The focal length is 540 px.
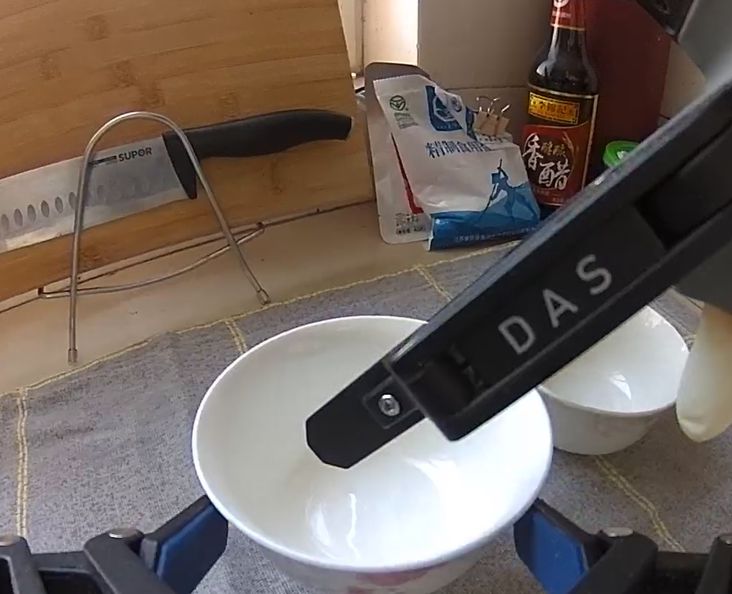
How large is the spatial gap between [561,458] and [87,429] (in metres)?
0.27

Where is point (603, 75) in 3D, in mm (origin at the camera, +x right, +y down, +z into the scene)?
(218, -215, 441)

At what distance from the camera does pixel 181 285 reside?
1.319 ft

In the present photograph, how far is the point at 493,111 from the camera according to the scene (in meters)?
0.46

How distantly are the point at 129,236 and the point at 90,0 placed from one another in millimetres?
177

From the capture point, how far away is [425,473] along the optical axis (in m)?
0.17

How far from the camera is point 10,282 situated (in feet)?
0.99

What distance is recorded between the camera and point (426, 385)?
9.0 cm

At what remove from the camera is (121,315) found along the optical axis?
14.61 inches

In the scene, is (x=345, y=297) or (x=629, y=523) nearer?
(x=629, y=523)

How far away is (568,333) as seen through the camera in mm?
80

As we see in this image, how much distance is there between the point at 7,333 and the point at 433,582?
392mm

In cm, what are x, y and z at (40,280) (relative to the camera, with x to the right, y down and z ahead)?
(-21.5, -1.8, 31.2)

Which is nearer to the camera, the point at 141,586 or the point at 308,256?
the point at 141,586

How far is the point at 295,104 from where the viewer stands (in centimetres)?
37.1

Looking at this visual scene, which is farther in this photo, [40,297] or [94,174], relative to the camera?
[40,297]

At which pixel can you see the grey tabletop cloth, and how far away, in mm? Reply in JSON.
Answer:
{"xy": [18, 468], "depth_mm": 250}

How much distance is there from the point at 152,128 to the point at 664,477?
1.217 ft
